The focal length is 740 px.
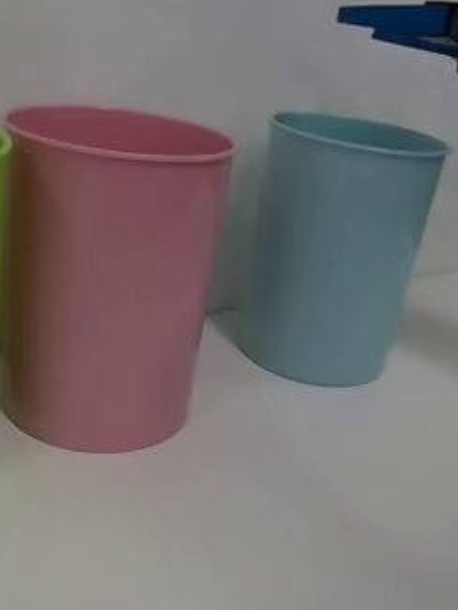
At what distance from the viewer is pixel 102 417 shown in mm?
488

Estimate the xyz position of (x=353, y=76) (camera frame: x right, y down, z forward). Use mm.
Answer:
(122, -224, 738)

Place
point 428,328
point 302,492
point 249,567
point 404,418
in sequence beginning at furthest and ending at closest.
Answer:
point 428,328 → point 404,418 → point 302,492 → point 249,567

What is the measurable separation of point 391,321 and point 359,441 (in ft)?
0.393

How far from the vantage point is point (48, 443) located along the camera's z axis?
19.71 inches

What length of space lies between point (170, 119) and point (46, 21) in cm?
11.1

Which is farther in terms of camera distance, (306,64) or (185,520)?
(306,64)

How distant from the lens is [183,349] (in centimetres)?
50.0

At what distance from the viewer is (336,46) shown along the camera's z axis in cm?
71.1

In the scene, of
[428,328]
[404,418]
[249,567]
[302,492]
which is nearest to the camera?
[249,567]

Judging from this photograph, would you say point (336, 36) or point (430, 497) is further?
point (336, 36)

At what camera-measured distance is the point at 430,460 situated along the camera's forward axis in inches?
22.15

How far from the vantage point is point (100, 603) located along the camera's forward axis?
383 mm

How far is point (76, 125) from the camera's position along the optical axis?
55.9cm

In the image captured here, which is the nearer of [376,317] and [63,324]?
[63,324]

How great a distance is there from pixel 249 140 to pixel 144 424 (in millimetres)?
310

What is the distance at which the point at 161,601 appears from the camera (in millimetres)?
392

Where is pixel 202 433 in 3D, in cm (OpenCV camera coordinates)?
(-2.0, 9.7, 54.9)

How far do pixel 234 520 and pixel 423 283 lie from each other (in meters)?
0.559

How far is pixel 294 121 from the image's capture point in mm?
666

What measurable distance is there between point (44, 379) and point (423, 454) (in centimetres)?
29.2

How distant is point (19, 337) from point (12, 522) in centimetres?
12.4

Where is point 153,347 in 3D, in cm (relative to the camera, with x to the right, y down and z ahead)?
(-4.9, 2.8, 47.7)
